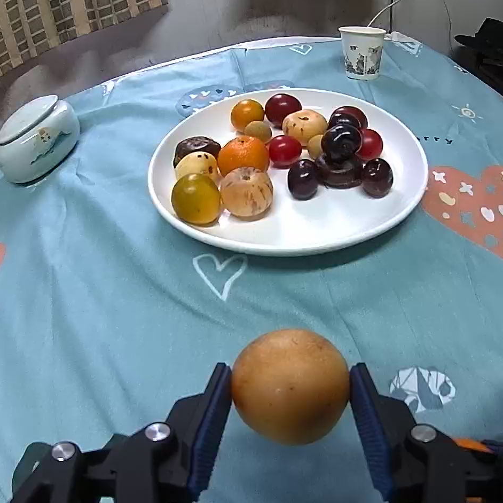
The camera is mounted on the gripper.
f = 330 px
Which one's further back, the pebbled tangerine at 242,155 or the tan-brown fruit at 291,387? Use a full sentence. Between the pebbled tangerine at 242,155 and the tan-brown fruit at 291,387, the greater distance from the camera belongs to the pebbled tangerine.
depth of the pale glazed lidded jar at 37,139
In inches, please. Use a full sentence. Relative to the camera, the pale glazed lidded jar at 37,139 sits at a depth of 11.5 in.
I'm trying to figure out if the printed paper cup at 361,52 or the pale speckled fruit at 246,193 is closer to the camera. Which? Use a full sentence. In the depth comparison of the printed paper cup at 361,52 and the pale speckled fruit at 246,193, the closer one is the pale speckled fruit.
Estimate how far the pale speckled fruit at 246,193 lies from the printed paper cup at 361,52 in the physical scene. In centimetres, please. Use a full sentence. The segment joining the printed paper cup at 361,52 and the pale speckled fruit at 246,193 has a length of 34.0 cm.
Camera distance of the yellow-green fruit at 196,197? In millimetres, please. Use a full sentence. The camera sees the yellow-green fruit at 196,197 at a depth of 230 mm.
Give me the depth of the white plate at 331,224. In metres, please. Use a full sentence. Looking through the camera, the white plate at 331,224 is about 0.257 m away.
